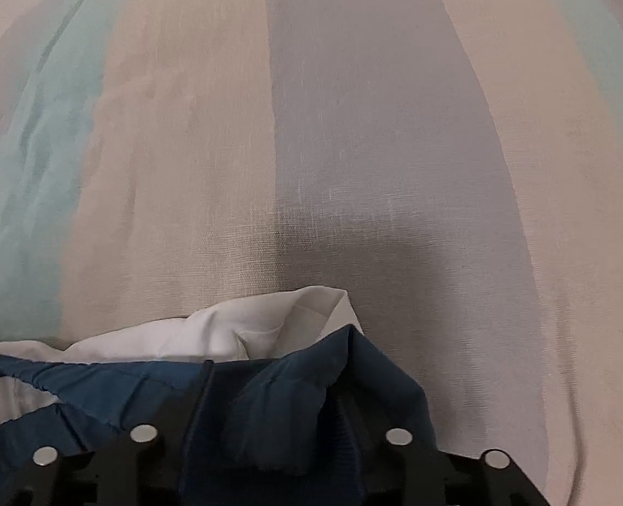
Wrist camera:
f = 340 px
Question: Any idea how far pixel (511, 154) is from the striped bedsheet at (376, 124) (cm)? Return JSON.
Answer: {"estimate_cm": 9.1}

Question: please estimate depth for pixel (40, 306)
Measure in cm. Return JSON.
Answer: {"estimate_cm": 17.1}

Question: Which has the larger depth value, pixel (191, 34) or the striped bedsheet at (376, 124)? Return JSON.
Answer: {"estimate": "pixel (191, 34)"}

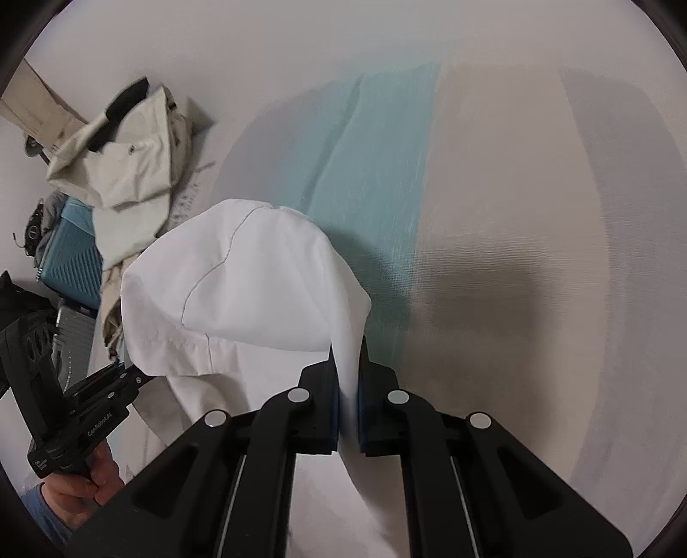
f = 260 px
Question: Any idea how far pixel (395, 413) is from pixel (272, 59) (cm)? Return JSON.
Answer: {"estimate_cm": 47.3}

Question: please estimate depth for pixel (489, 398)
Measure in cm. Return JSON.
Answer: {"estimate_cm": 13.8}

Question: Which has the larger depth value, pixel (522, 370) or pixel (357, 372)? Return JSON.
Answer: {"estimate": "pixel (522, 370)"}

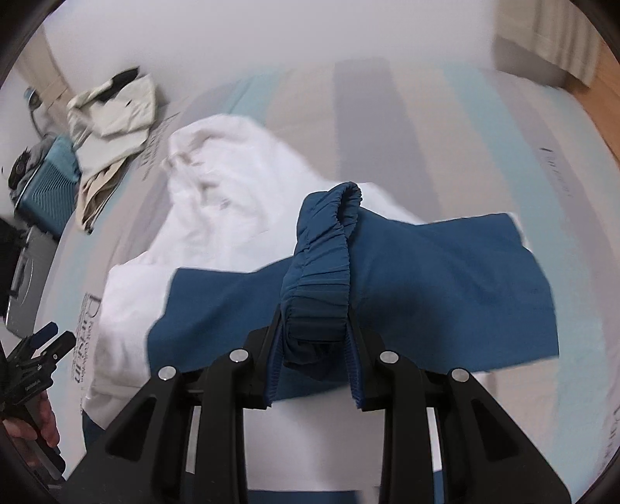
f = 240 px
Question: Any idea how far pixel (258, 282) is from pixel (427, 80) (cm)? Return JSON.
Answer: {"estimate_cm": 59.9}

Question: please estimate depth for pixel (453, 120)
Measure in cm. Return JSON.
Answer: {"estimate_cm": 36.9}

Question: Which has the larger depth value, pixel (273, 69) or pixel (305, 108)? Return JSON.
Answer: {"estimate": "pixel (273, 69)"}

